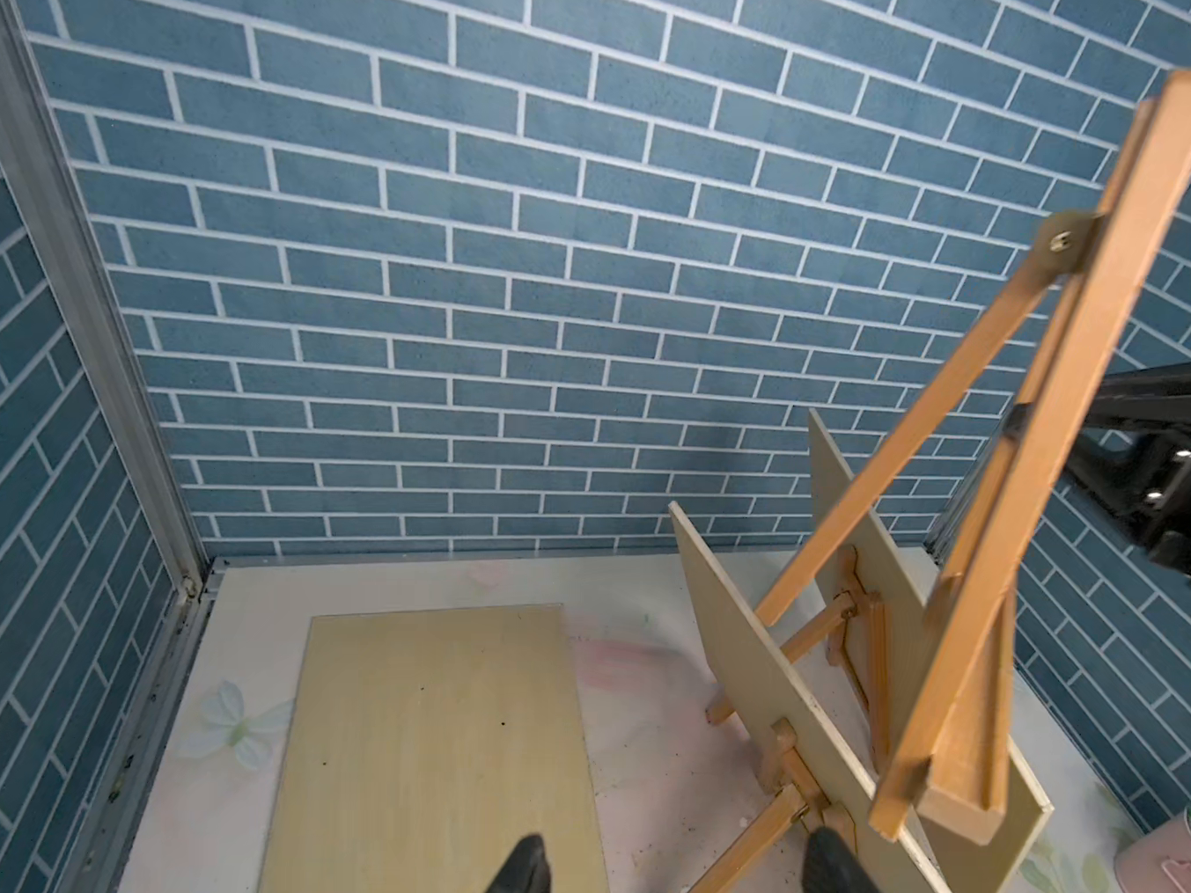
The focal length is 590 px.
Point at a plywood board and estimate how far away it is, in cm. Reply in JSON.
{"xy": [435, 753], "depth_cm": 62.6}
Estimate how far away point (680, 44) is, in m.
0.56
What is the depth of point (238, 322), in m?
0.61
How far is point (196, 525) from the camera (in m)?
0.74
